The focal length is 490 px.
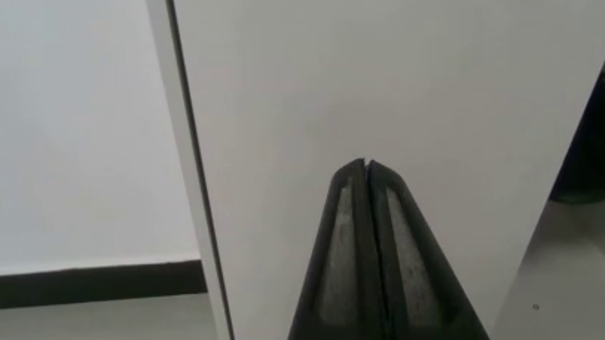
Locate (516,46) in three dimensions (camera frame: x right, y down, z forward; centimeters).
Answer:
(11.4, -6.5, 25.6)

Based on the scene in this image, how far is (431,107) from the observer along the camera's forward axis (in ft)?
0.89

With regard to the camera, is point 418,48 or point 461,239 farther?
point 461,239

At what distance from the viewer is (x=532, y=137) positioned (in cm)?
29.5

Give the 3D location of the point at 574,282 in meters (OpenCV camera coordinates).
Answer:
(0.348, 0.144, 0.594)

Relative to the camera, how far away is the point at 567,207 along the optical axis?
69.3 centimetres

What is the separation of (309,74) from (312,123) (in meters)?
0.03

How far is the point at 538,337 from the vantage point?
21.11 inches

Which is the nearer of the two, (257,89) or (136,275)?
(257,89)

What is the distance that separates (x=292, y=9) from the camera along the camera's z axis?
9.00 inches

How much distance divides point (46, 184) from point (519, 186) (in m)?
0.55

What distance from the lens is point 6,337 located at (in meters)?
0.70

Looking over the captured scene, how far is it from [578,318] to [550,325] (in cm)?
4.0

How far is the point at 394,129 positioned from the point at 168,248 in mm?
503

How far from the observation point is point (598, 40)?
0.26 m

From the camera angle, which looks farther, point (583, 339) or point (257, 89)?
point (583, 339)

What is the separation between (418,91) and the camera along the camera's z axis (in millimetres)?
264
